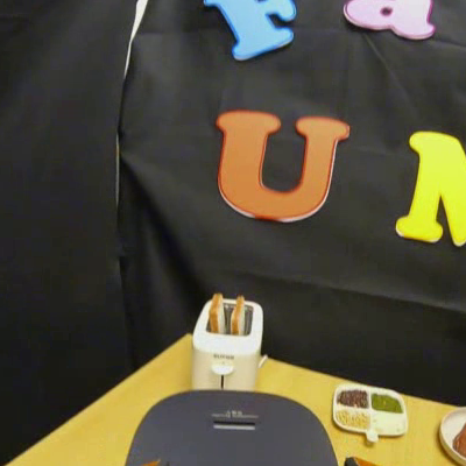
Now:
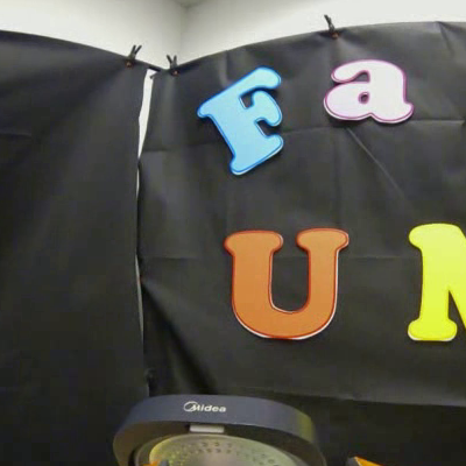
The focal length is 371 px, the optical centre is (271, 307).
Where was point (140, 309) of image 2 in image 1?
[117, 183]
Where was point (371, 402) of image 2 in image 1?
[347, 295]
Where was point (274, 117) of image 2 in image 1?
[287, 13]
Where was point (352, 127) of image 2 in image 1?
[369, 34]
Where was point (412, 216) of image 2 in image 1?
[416, 122]
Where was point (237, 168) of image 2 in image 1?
[239, 53]
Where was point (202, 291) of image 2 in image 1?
[186, 166]
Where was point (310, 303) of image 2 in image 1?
[301, 186]
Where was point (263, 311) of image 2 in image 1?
[251, 189]
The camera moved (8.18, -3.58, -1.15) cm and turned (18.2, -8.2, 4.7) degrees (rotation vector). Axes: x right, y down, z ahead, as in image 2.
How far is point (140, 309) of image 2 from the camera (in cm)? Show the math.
Match in image 1: (117, 183)
Lens distortion: too large to triangulate
Estimated depth ≈ 104.5 cm
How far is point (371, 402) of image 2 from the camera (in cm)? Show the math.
Match in image 1: (347, 295)
Lens distortion: too large to triangulate
Estimated depth ≈ 83.7 cm
